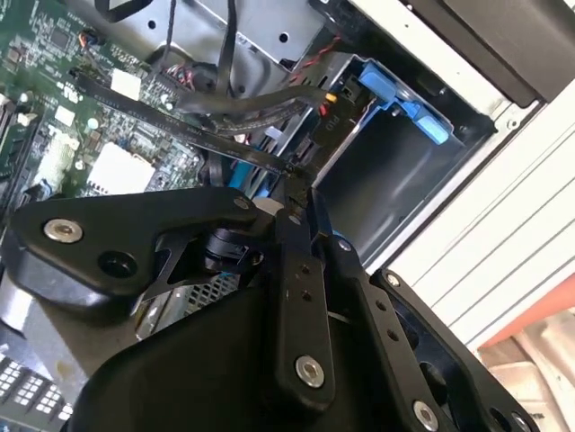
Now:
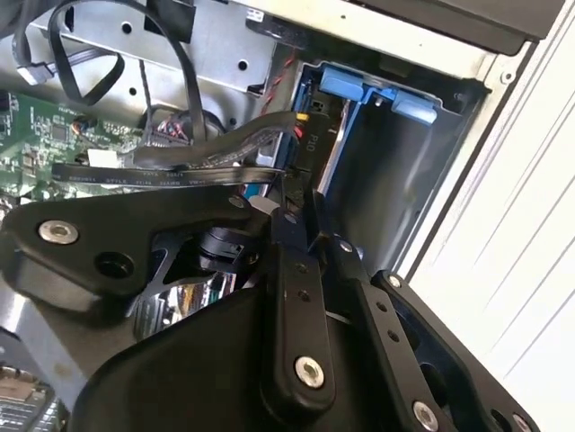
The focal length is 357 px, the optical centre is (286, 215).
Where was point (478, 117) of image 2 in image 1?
[479, 150]
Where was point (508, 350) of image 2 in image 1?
hidden
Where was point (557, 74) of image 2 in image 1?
[526, 143]
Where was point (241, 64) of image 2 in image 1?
[282, 36]
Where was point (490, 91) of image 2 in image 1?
[496, 131]
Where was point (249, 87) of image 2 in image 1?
[282, 60]
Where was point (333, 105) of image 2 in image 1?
[360, 98]
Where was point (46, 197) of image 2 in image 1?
[22, 100]
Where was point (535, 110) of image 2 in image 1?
[501, 167]
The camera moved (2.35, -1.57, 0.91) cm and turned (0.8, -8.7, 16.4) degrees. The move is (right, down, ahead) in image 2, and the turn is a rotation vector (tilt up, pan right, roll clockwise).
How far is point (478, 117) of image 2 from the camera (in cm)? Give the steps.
Same point in image 1: (479, 150)
Lens distortion: small
Without the rotation = (479, 150) rotated by (-0.8, 8.7, -16.4) degrees = (525, 84)
Disparity in x = 525 - 478 = 47 px
Pixels from centre = 525 - 286 = 239 px
Depth = (focal length * move right - pixels from centre * move ahead) / disparity = (357 * 2.35 - 239 * 0.91) / 47 = (838.95 - 217.49) / 47 = 621.46 / 47 = 13.2 cm
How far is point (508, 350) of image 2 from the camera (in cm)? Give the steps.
Same point in image 1: hidden, so can't triangulate
Depth ≈ 40.7 cm
